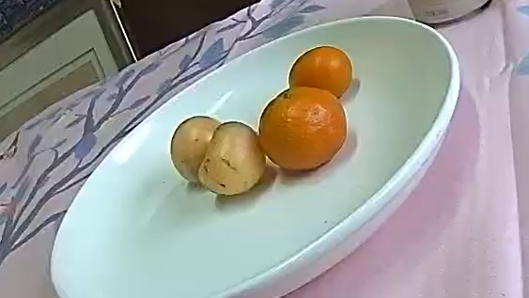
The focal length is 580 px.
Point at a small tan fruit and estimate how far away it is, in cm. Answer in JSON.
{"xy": [191, 139], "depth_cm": 33.9}
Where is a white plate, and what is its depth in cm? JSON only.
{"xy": [149, 249], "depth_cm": 32.7}
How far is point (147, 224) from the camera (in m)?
0.351
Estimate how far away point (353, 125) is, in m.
0.331
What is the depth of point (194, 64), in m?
0.558
